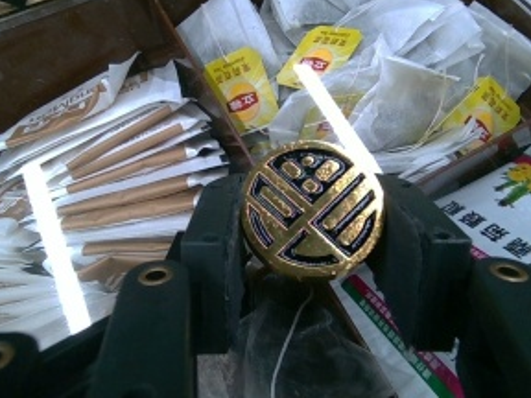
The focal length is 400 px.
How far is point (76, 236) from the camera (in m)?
0.122
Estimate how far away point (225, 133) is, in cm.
15.0
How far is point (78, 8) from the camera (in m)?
0.155
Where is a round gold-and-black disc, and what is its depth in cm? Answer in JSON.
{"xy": [310, 210], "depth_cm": 8.9}
